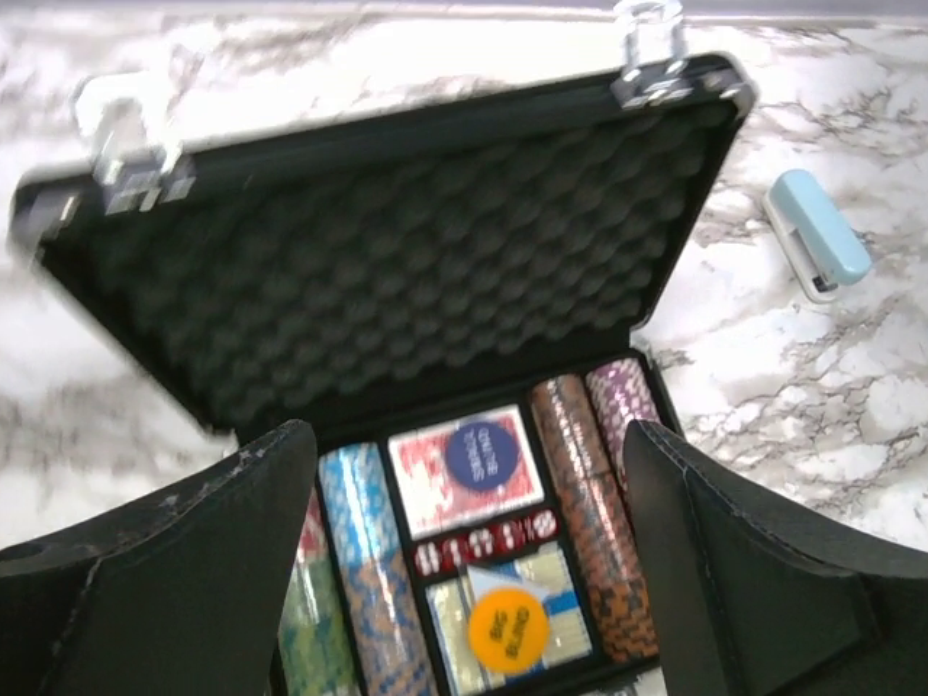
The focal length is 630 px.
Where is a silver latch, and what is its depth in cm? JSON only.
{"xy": [141, 166], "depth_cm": 21.7}
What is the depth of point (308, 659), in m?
0.355
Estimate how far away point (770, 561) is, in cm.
7.3
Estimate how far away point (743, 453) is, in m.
0.466
